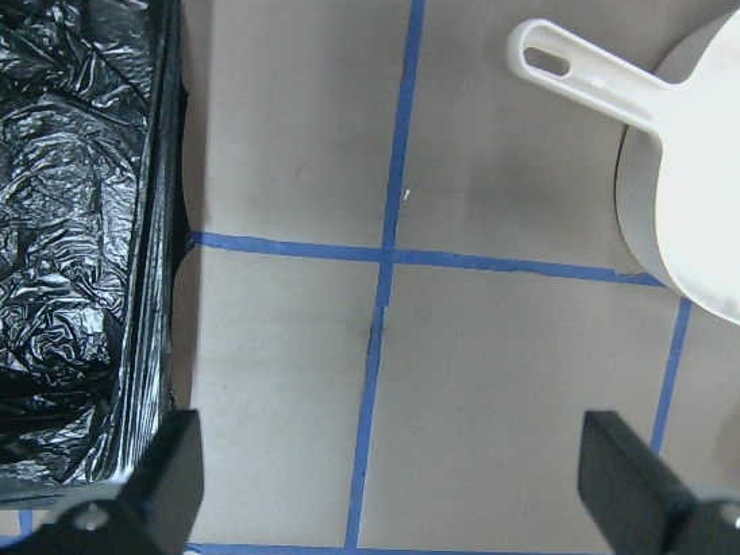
Estimate the dustpan handle's real width, not how big it looks in the image. (in mm) Reply in plain English.
Somewhere near 31 mm.
